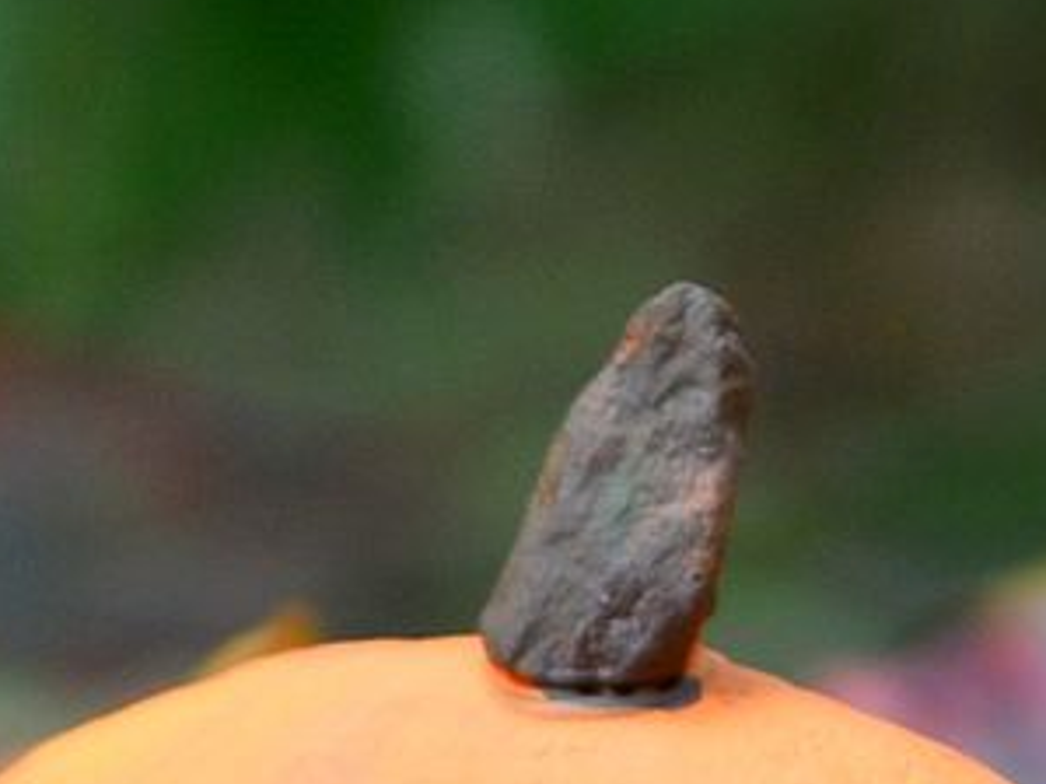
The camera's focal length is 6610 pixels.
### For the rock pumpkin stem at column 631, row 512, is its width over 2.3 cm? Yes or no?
no

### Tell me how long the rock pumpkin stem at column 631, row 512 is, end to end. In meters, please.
0.02 m

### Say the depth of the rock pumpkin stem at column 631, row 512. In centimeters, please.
32 cm

